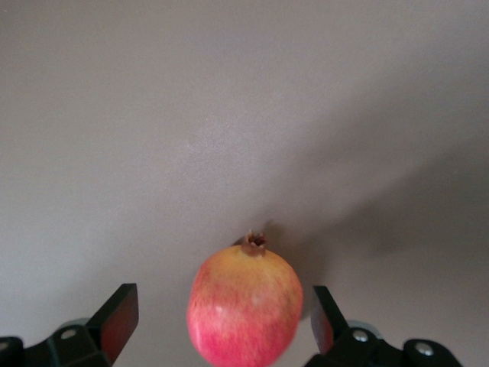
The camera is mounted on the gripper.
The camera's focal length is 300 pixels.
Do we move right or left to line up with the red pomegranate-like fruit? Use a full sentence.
In this image, the red pomegranate-like fruit sits on the gripper's right.
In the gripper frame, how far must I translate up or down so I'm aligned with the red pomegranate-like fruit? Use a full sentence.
The TCP, moving up or down in the tool frame to center on the red pomegranate-like fruit, needs to go 0.7 cm down.
